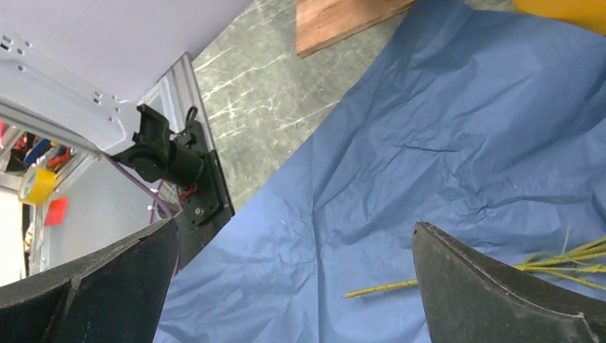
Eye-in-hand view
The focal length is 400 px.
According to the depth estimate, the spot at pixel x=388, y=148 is 447 millimetres from the camera.
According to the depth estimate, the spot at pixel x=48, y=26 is 720 millimetres from the camera.
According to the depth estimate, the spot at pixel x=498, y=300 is 81 millimetres from the camera.
